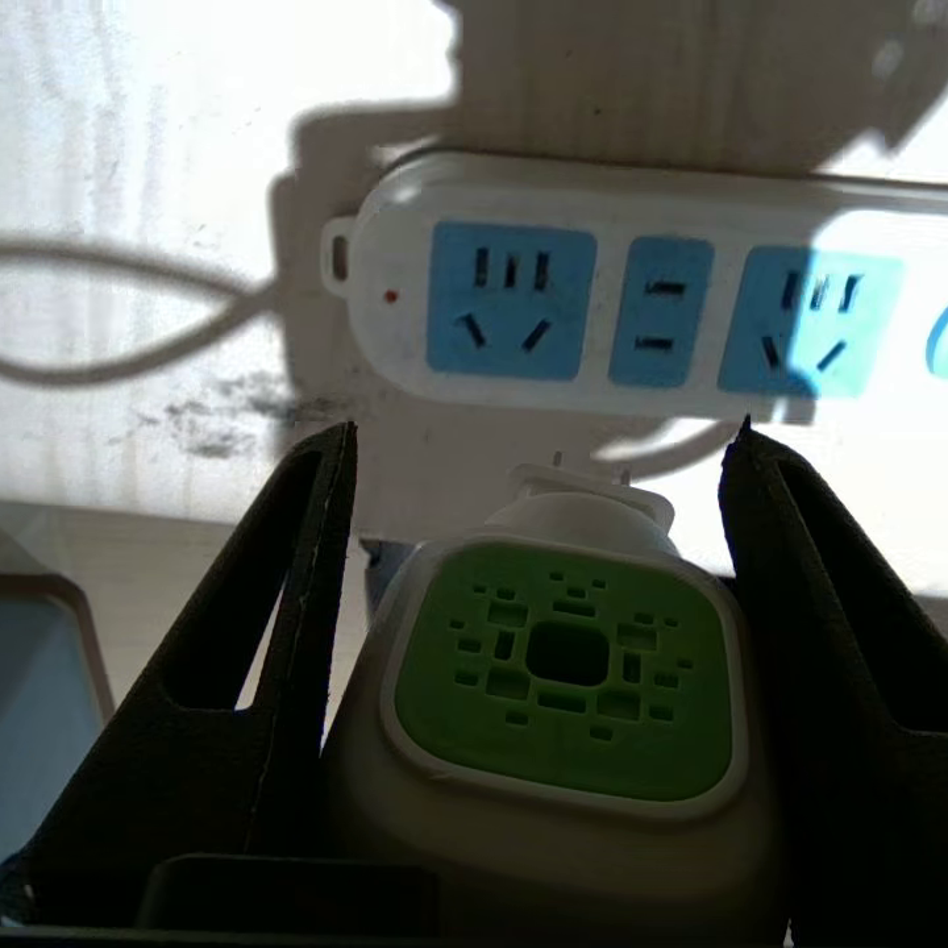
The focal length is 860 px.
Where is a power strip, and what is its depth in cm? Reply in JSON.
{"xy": [583, 287], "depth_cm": 18.7}
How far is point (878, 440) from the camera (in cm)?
23.9
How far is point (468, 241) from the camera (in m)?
0.18
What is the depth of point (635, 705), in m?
0.09
